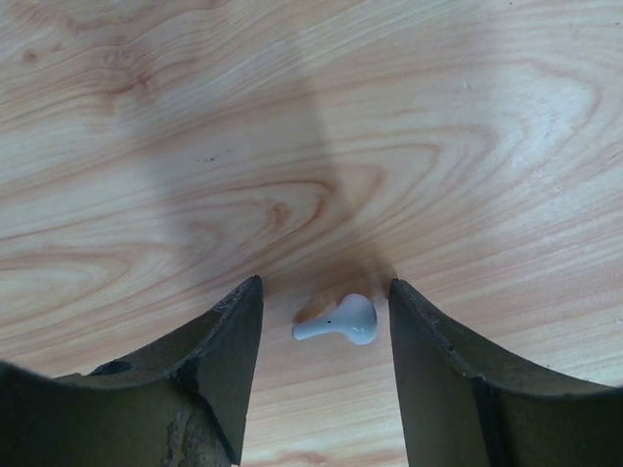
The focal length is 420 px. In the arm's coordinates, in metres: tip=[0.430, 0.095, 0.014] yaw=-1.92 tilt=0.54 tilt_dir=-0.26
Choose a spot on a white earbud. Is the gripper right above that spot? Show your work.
White earbud: at (351, 318)
Spot straight below the gripper: (326, 283)
Gap right in the picture ≈ 0.009 m
Gap up in the picture ≈ -0.008 m
Picture right, in the arm's axes = (cos(yaw), sin(yaw)) = (cos(-1.92), sin(-1.92)) = (-0.342, -0.940)
Picture up, in the arm's axes = (-sin(yaw), cos(yaw)) = (0.940, -0.342)
Move = gap right * picture right + gap up * picture up = 0.009 * (-0.342, -0.940) + (-0.008) * (0.940, -0.342) = (-0.011, -0.006) m
Goal = tip + move = (0.430, 0.095) + (-0.011, -0.006) = (0.419, 0.089) m
Length of the move = sqrt((-0.011)^2 + (-0.006)^2) = 0.013 m
Lined up (within 0.02 m)? 0.013 < 0.02, so yes
